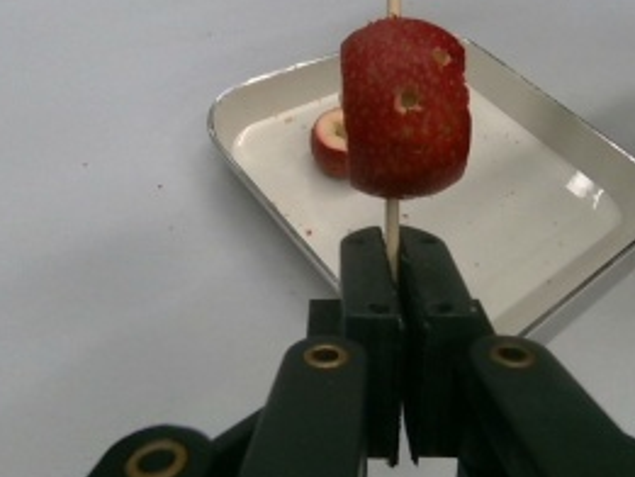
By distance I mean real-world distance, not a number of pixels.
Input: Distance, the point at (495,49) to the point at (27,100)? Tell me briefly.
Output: About 245 millimetres, straight-line.
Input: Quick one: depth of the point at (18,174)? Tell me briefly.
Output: 205 millimetres.
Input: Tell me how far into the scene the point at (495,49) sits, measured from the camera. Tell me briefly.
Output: The depth is 303 millimetres.
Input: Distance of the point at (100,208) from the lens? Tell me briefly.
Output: I'd say 199 millimetres.
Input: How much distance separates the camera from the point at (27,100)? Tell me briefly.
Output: Close to 232 millimetres.
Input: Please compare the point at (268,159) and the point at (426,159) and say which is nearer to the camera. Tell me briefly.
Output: Looks like the point at (426,159).
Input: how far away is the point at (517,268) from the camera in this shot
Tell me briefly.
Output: I'd estimate 199 millimetres.
